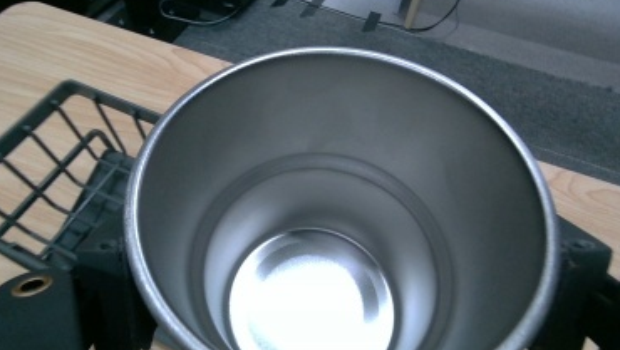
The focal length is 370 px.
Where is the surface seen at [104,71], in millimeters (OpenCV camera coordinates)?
(-203, -103, 347)

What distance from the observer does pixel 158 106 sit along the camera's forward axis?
326 millimetres

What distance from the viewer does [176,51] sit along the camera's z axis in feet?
1.209

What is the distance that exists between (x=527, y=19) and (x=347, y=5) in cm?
76.8

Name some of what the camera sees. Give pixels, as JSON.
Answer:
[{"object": "steel cup", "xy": [339, 226]}]

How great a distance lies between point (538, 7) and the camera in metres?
1.648

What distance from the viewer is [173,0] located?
1.490m

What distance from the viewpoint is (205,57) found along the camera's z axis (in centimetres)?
36.6

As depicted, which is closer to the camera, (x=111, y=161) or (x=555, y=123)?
(x=111, y=161)

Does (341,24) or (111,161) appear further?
(341,24)

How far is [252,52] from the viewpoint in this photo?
1397 mm

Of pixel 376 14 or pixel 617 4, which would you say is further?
pixel 617 4

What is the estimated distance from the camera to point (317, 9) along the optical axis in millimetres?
1571

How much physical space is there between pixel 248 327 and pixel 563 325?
7.6 centimetres

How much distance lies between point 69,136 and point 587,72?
68.27 inches

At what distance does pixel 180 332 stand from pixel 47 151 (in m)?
0.190

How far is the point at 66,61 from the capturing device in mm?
352

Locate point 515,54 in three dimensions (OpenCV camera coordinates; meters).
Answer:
(0.808, -0.476, 1.474)
